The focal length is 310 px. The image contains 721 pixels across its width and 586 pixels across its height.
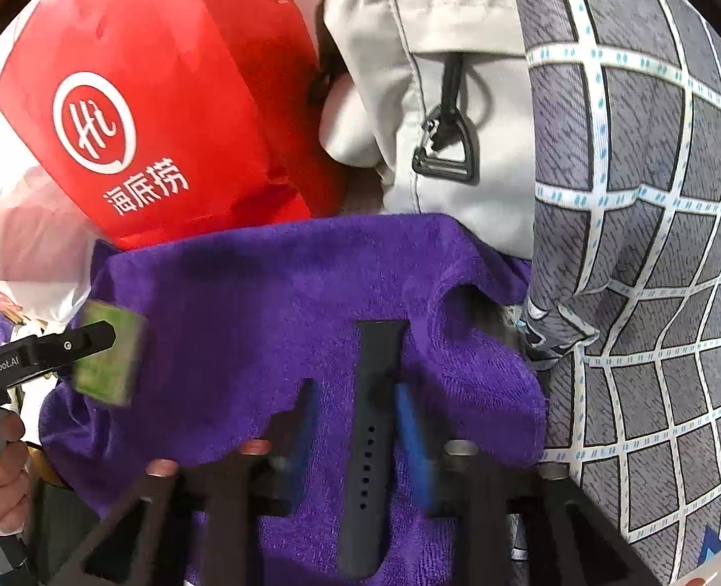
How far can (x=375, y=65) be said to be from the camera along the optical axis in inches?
4.85

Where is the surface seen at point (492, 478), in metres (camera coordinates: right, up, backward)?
(0.031, -0.043, -0.060)

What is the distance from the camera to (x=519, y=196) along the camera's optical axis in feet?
0.431

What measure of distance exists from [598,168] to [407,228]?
108 mm

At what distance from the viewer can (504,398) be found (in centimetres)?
10.1

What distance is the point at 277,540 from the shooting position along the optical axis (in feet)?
0.380

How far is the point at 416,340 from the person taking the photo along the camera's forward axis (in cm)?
15.1

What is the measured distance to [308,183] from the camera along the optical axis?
189 mm

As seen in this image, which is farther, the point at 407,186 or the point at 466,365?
the point at 407,186

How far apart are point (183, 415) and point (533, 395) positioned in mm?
195

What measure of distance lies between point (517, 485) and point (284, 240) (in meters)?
0.174

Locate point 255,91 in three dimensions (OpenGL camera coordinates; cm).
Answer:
(-5.2, 10.3, -12.8)

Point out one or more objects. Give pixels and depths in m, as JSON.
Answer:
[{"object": "dark navy silicone watch strap", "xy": [370, 435], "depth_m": 0.137}]

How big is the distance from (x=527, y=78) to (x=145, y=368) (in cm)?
29.3

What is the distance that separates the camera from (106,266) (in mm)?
243

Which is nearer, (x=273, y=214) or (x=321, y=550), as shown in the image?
(x=321, y=550)

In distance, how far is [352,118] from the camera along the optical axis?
0.513 feet
